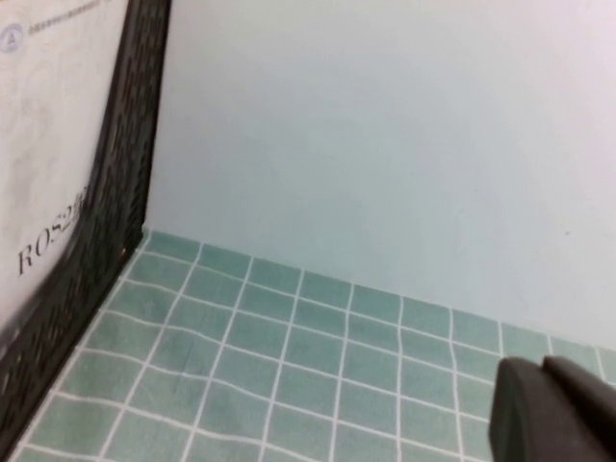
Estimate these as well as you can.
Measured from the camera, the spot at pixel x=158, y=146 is 487 mm away.
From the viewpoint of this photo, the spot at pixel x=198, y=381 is 424 mm away.
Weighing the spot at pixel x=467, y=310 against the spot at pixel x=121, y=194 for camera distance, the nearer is the spot at pixel x=121, y=194.
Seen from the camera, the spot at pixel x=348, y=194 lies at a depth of 493 mm.
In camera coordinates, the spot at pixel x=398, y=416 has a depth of 444 mm.
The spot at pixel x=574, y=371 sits 105 mm from the camera.
